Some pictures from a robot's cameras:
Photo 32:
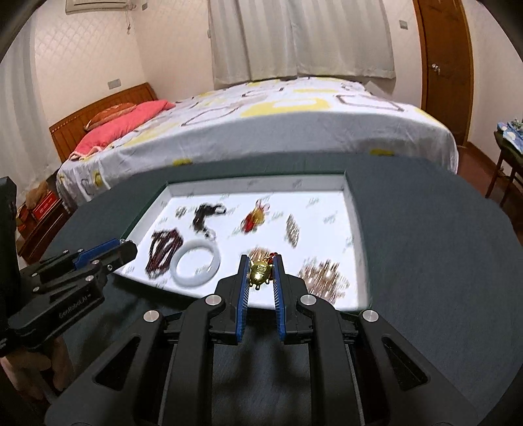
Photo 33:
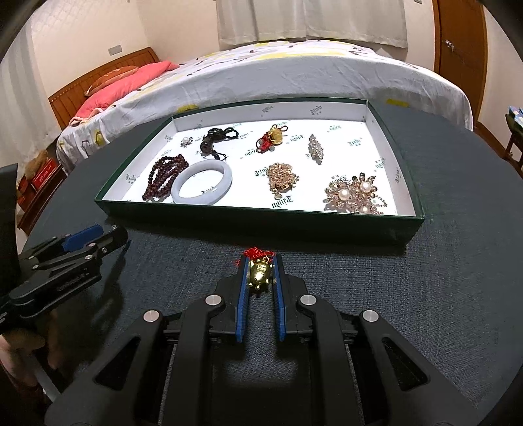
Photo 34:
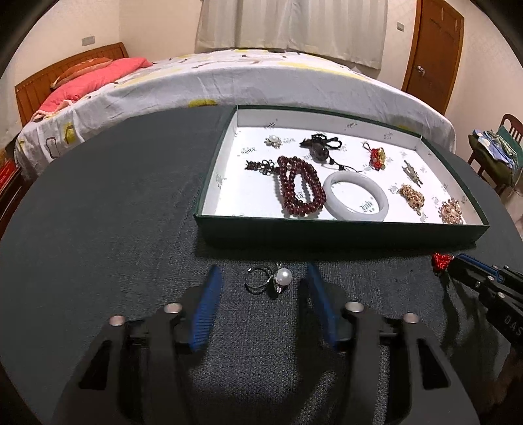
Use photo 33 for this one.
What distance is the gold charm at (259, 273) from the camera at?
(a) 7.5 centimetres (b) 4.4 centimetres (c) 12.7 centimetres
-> c
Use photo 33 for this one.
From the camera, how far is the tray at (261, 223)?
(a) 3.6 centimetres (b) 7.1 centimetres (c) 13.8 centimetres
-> c
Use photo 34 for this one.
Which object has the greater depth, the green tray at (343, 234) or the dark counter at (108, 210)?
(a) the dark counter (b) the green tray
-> a
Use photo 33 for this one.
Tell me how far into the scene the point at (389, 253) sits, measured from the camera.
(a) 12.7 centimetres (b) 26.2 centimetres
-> a
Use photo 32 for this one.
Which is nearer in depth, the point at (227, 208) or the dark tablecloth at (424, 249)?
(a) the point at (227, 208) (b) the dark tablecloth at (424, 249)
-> b
